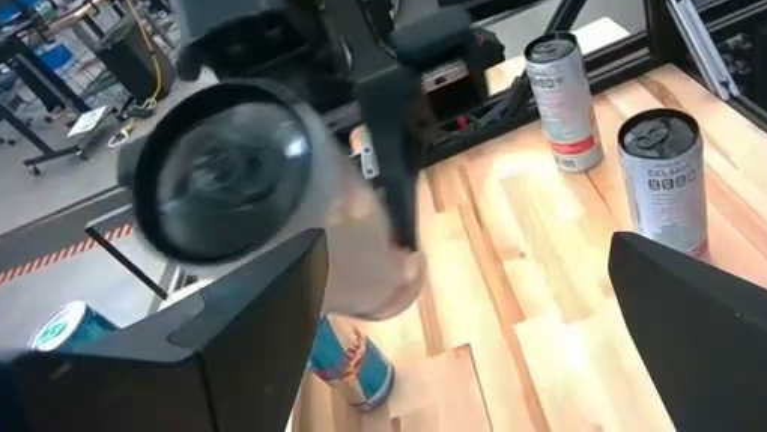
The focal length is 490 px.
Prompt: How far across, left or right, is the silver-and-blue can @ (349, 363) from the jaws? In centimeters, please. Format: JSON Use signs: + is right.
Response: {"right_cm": -7.4}

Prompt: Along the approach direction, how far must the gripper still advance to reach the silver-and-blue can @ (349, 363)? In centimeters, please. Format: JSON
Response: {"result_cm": 22.5}

